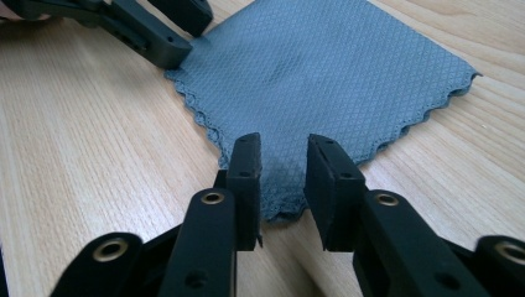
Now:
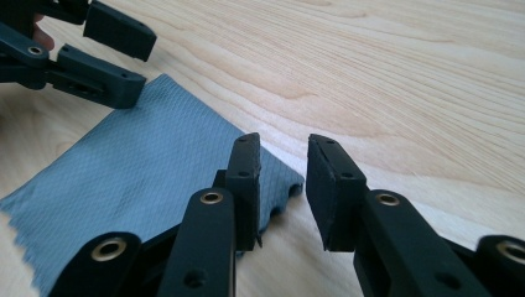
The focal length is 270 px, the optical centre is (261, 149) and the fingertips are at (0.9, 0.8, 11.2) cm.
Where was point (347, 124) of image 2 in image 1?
[513, 43]
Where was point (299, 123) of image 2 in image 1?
[456, 36]
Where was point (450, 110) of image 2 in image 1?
out of view
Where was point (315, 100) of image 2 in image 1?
[473, 19]
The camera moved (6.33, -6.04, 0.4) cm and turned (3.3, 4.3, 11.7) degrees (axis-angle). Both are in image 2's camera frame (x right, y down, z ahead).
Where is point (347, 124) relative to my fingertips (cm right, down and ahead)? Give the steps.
Match in image 1: (513, 43)
Lens distortion: small
With the camera's turn undone = (513, 43) rotated by (-3.3, -4.3, -11.7) degrees = (450, 24)
Disparity in x = 450 − 347 = 103 px
Pixels from centre = 450 − 261 = 189 px
Depth = (focal length × move right − pixels from centre × move ahead) / disparity = (270 × 6.33 − 189 × 0.4) / 103 = (1709.1 − 75.6) / 103 = 1633.5 / 103 = 15.9 cm
Right of the camera = (x − centre x) × depth / focal length = (347 − 261) × 15.9 / 270 = 5.1 cm
Down from the camera = (y − centre y) × depth / focal length = (124 − 149) × 15.9 / 270 = -1.5 cm
Offset = (right, down, depth) − fingertips = (5.1, -1.5, 15.9) − (0.9, 0.8, 11.2) = (4.2, -2.3, 4.7) cm
Between the fingers? no
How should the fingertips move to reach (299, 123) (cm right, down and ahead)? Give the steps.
Match in image 1: (456, 36)
Lens distortion: small
With the camera's turn undone = (456, 36) rotated by (-3.3, -4.3, -11.7) degrees = (399, 26)
Disparity in x = 399 − 299 = 100 px
Pixels from centre = 399 − 261 = 138 px
Depth = (focal length × move right − pixels from centre × move ahead) / disparity = (270 × 6.33 − 138 × 0.4) / 100 = (1709.1 − 55.2) / 100 = 1653.9 / 100 = 16.5 cm
Right of the camera = (x − centre x) × depth / focal length = (299 − 261) × 16.5 / 270 = 2.3 cm
Down from the camera = (y − centre y) × depth / focal length = (123 − 149) × 16.5 / 270 = -1.6 cm
Offset = (right, down, depth) − fingertips = (2.3, -1.6, 16.5) − (0.9, 0.8, 11.2) = (1.4, -2.4, 5.3) cm
Between the fingers? no
